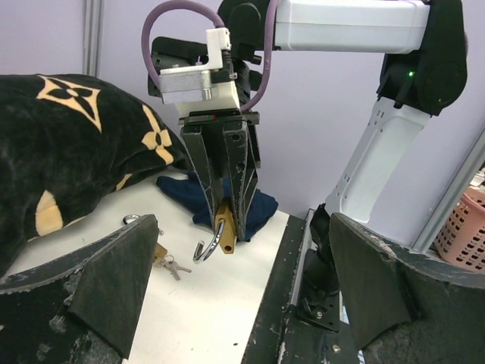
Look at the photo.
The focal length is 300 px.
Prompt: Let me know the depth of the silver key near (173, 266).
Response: 48.7 centimeters.

